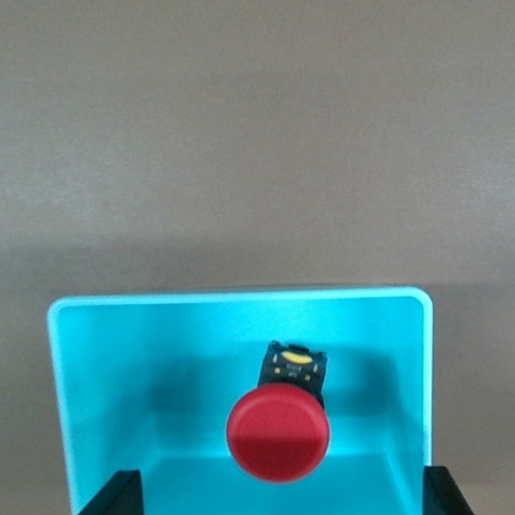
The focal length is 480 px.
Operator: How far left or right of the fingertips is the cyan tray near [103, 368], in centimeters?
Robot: 8.0 left
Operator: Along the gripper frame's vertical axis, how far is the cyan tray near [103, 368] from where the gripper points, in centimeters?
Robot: 2.9 up
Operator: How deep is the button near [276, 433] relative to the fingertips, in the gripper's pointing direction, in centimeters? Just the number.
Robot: 1.1
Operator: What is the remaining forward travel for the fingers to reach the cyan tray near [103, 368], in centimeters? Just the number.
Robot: 4.0
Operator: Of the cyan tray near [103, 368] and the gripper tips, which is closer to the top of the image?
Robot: the cyan tray near [103, 368]
